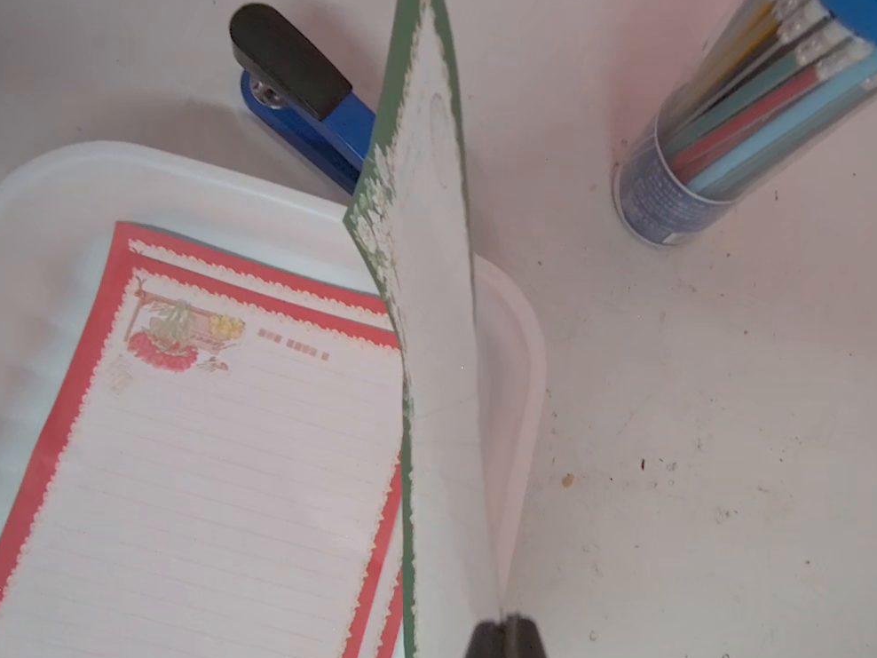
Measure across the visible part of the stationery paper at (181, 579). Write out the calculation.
Actual span ≈ 18.9 cm
Edge pixels: (6, 525), (388, 643)
Apparent span = √((388 - 6)² + (643 - 525)²) = 400 px
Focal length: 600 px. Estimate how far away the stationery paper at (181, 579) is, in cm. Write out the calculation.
Depth = focal length · actual span / apparent span = 600 · 18.9 / 400 = 28.4 cm
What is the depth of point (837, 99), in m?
0.224
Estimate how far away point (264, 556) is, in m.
0.300
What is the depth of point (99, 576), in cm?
28.6
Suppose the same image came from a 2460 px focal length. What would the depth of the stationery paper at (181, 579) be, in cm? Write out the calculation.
Depth = focal length · actual span / apparent span = 2460 · 18.9 / 400 = 116.2 cm
